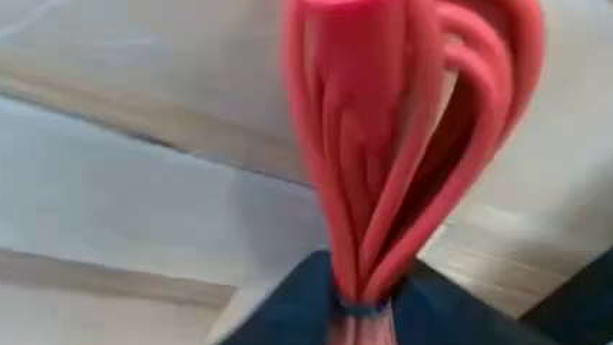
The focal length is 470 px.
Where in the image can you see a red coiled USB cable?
[404, 88]

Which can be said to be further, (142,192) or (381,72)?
(142,192)

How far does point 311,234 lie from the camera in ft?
0.363

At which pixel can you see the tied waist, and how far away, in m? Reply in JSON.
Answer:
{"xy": [353, 305], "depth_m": 0.091}

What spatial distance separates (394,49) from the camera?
73mm

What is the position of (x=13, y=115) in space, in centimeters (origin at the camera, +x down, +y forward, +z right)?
(-1.0, 8.2, -5.1)

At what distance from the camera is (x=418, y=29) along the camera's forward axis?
7.2cm

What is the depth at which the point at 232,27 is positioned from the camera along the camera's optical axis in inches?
3.07

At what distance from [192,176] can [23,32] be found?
0.124 ft

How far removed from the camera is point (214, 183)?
0.097m

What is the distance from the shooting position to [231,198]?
10.0 centimetres

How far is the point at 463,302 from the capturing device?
75 millimetres

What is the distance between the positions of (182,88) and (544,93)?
70 millimetres

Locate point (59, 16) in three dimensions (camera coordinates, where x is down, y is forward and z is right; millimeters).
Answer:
(-24, 73, -38)

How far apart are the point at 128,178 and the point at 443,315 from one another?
6.5 cm

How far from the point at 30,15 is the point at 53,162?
2.8 cm

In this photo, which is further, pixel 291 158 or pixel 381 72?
pixel 291 158

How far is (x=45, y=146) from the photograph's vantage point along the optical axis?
87mm
